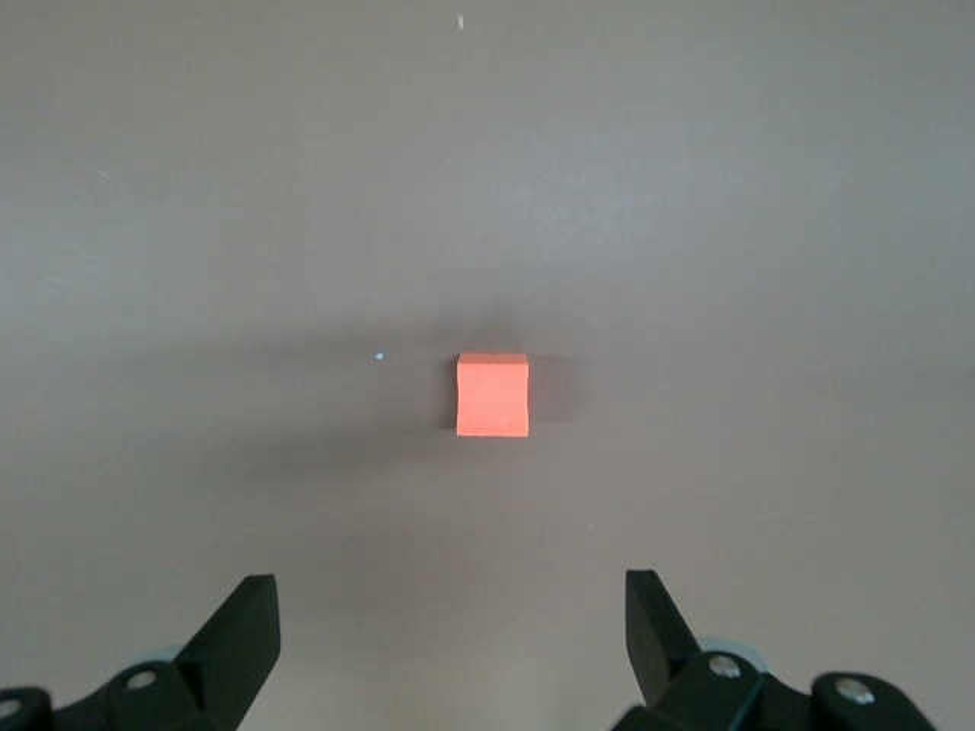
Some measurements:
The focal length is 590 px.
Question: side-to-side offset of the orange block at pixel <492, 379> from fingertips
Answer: Right 0.6 inches

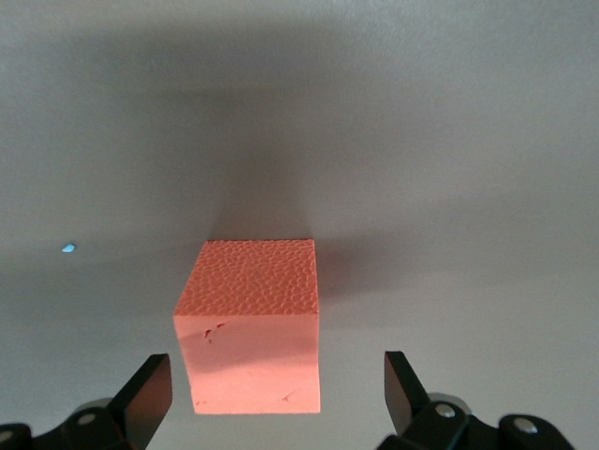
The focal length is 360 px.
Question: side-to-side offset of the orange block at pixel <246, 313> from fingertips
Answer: Left 0.5 inches

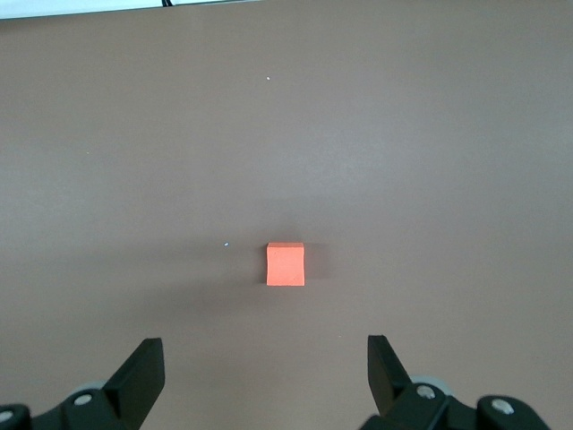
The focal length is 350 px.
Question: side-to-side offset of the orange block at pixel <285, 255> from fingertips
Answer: Right 0.3 inches

